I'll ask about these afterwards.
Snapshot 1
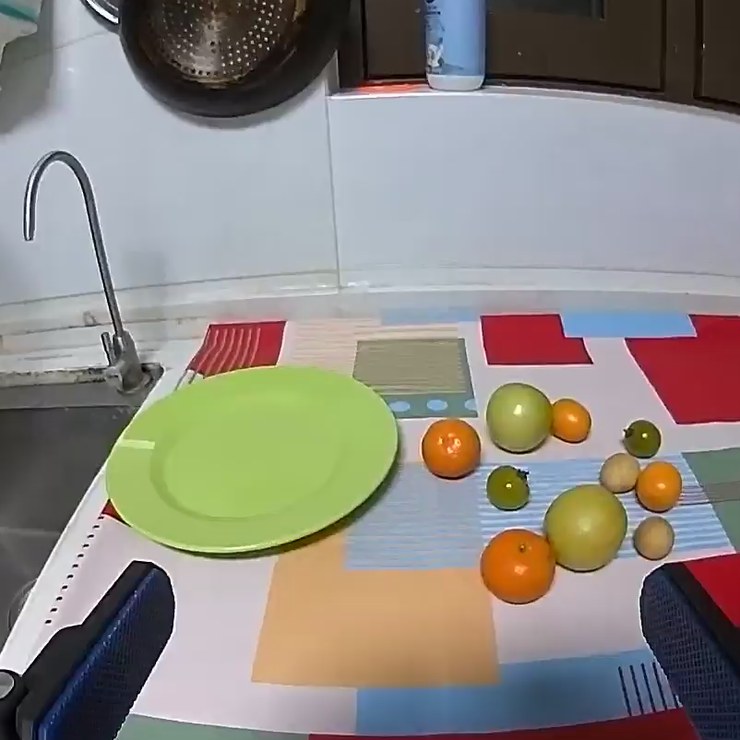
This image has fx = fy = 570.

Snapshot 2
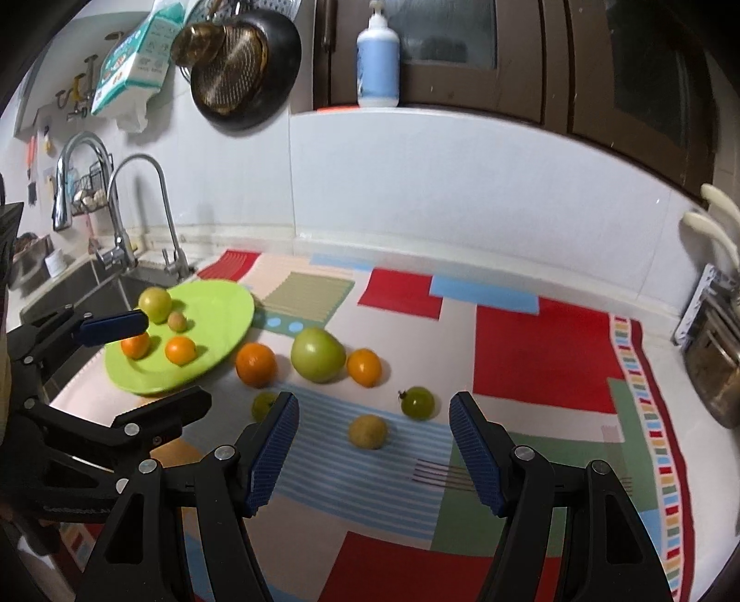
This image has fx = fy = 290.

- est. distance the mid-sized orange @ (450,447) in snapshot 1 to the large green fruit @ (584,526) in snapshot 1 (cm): 11.4
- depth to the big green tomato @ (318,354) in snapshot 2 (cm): 23.8
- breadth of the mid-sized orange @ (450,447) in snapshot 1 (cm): 4.1
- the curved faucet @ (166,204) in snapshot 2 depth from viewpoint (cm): 37.9
